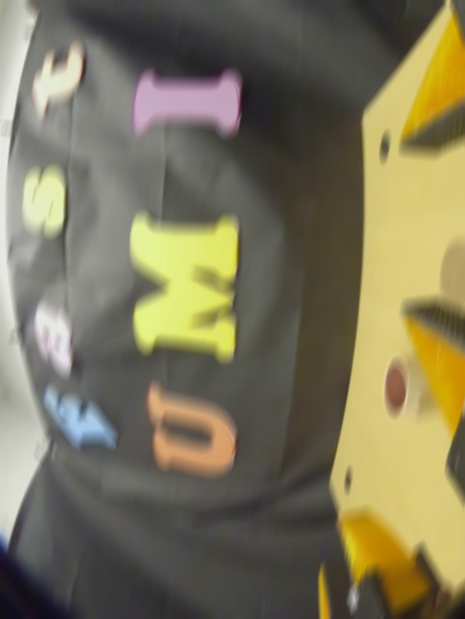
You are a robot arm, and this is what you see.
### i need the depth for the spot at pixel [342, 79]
approximately 563 mm

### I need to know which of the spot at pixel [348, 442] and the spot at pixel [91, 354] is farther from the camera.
the spot at pixel [91, 354]

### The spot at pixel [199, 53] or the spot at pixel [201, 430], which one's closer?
the spot at pixel [199, 53]

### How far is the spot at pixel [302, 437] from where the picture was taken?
approximately 873 mm

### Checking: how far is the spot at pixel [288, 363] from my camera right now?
approximately 803 mm

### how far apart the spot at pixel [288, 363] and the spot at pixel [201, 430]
approximately 397 mm

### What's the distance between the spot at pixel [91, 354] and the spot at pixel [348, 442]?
approximately 927 mm

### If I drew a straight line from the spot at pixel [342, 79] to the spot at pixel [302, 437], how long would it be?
approximately 1018 mm

